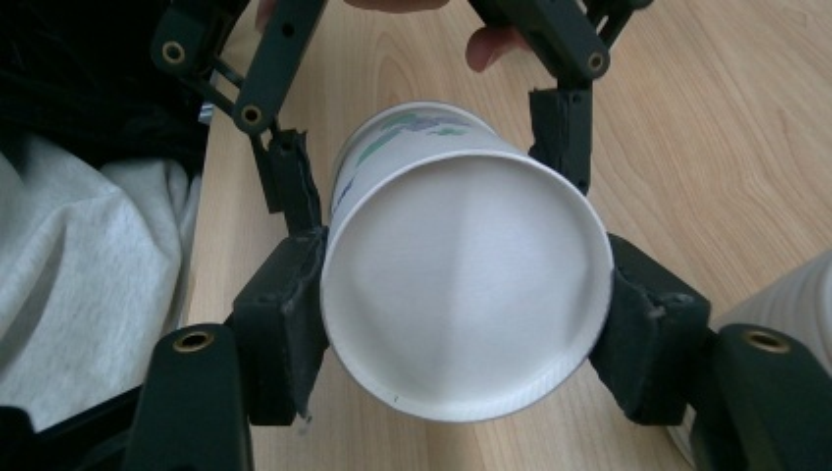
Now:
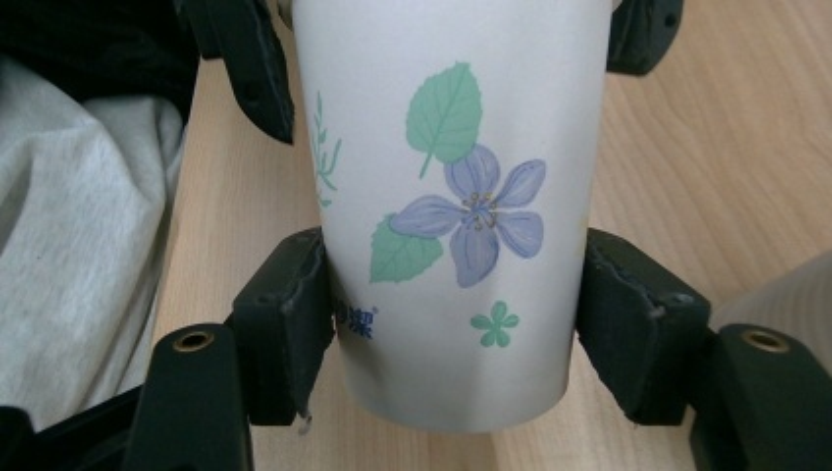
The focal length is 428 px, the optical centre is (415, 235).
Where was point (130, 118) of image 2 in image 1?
[144, 181]
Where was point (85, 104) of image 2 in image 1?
[102, 171]
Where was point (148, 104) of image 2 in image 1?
[159, 167]
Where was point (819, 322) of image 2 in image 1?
hidden
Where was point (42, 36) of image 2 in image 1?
[73, 113]
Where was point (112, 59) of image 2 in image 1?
[131, 128]
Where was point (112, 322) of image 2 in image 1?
[140, 373]
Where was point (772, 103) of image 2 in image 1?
[714, 159]
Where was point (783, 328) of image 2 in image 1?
hidden
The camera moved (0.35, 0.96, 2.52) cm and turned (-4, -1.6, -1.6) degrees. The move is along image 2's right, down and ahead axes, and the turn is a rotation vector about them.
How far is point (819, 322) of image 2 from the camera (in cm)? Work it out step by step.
Same point in image 1: hidden, so can't triangulate
Depth by eye ~ 11.1 cm
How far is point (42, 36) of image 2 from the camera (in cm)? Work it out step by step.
Same point in image 1: (73, 113)
Lens distortion: small
Without the rotation = (73, 113) rotated by (4, 1.6, 1.6) degrees = (88, 74)
Disparity in x = 88 - 42 = 46 px
Pixels from centre = 88 - 415 = -327 px
Depth = (focal length * move right - pixels from centre * move ahead) / disparity = (428 * 0.35 - (-327) * 2.52) / 46 = (149.8 - (-824.04)) / 46 = 973.84 / 46 = 21.2 cm
